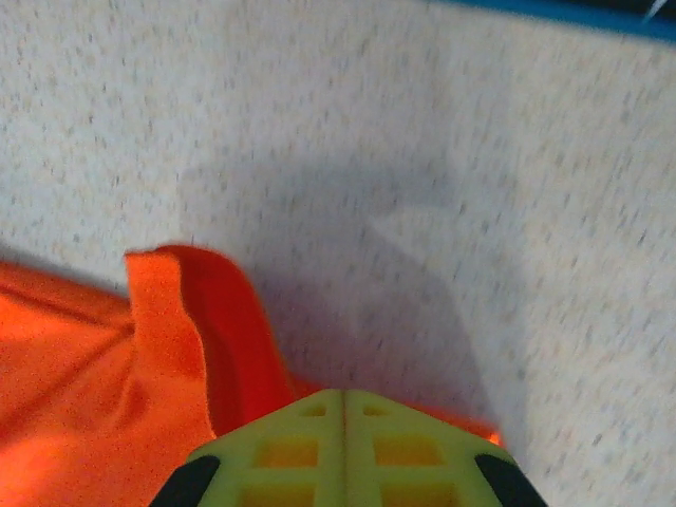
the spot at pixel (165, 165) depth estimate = 0.23 m
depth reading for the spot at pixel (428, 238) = 0.21 m
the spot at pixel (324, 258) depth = 0.22 m
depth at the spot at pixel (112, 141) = 0.24 m
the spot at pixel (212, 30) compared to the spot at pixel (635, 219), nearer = The spot at pixel (635, 219)
